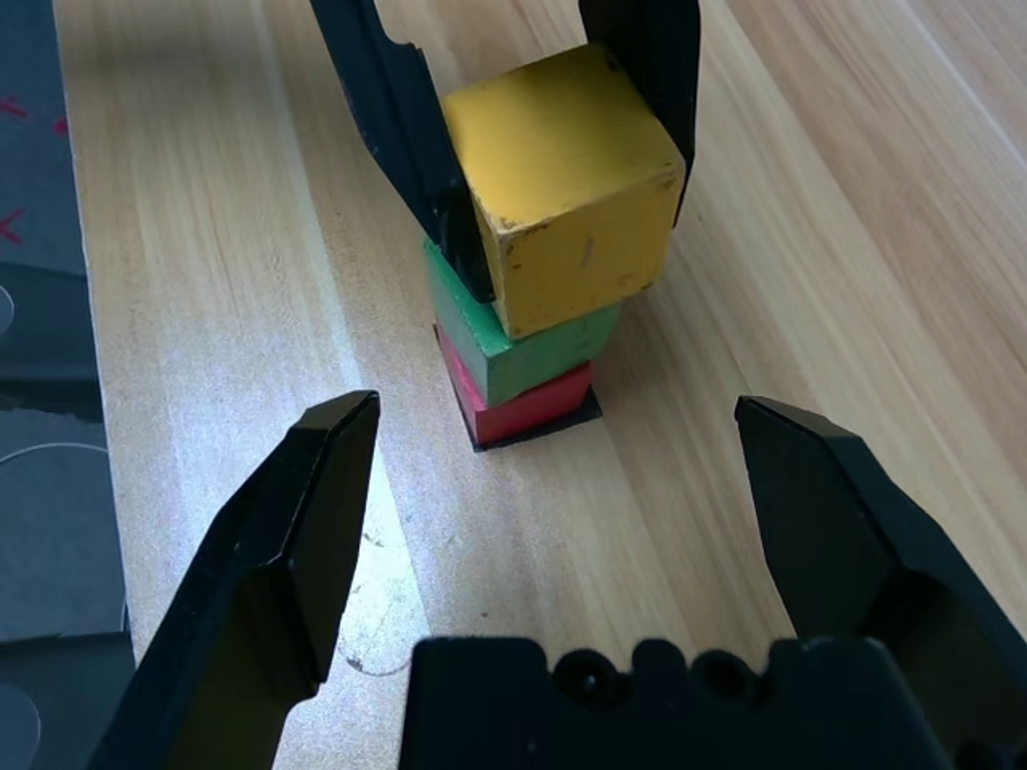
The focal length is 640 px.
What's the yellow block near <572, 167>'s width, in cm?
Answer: 4.1 cm
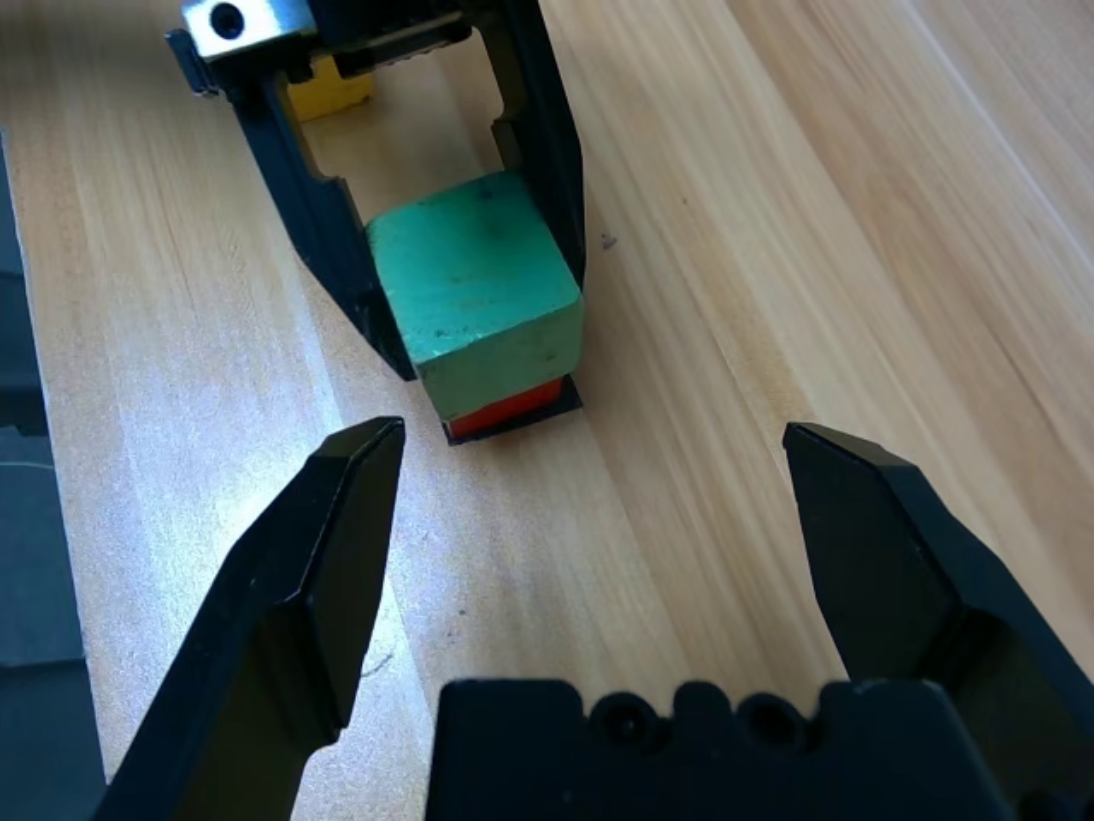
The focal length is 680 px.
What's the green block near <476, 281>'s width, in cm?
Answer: 4.1 cm
